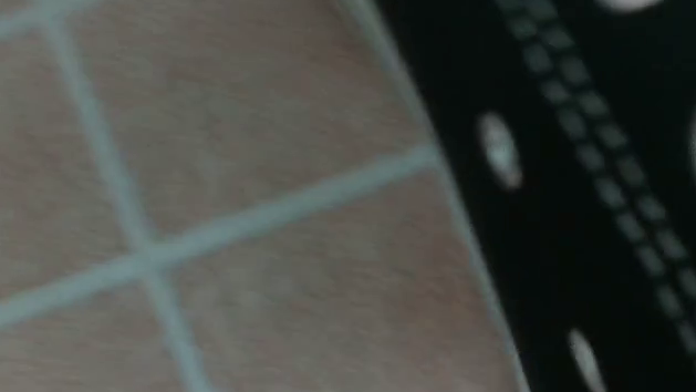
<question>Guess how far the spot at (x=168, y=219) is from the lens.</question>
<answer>0.161 m</answer>
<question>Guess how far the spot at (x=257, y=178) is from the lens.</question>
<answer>0.163 m</answer>
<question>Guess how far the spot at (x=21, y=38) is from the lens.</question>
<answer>0.161 m</answer>
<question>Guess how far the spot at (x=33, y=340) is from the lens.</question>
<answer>0.158 m</answer>
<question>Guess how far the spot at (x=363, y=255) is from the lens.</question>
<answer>0.164 m</answer>
